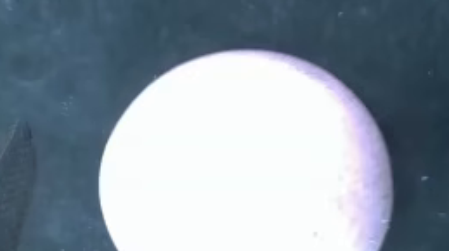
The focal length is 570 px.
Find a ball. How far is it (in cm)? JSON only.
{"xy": [247, 172], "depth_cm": 11.1}
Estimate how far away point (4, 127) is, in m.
0.156
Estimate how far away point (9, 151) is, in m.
0.111
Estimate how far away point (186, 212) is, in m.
0.118
